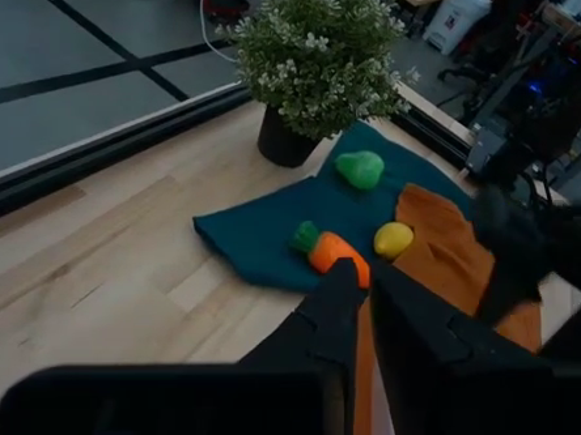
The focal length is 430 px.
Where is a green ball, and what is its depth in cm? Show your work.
Location: (360, 170)
Opposite edges: (336, 170), (384, 170)
Size in pixels = 384 - 336 = 48 px
True size: about 5.9 cm
Distance from the camera = focal length * true size / size in pixels = 430 * 5.9 / 48 = 52.9 cm
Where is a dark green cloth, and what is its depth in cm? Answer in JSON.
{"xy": [258, 237], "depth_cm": 40.9}
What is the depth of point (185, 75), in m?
2.253
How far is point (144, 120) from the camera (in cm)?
44.8
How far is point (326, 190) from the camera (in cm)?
50.9
